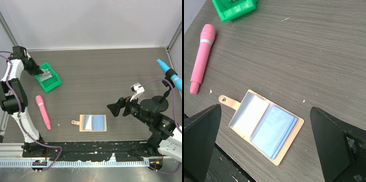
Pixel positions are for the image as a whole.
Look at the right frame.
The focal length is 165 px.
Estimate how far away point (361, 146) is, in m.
0.07
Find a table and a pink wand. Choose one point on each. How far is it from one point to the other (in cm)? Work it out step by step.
Table: pixel (352, 57), depth ≈ 32.8 cm
Pink wand: pixel (202, 57), depth ≈ 50.8 cm
Gap across the image ≈ 37.5 cm
Depth gap = 50.8 - 32.8 = 18.0 cm
Distance = √(gap across the image² + depth gap²) = √(37.5² + 18.0²) = 41.6 cm
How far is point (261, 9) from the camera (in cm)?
50.1
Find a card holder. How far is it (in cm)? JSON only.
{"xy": [266, 123], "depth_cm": 35.1}
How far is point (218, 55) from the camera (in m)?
0.52
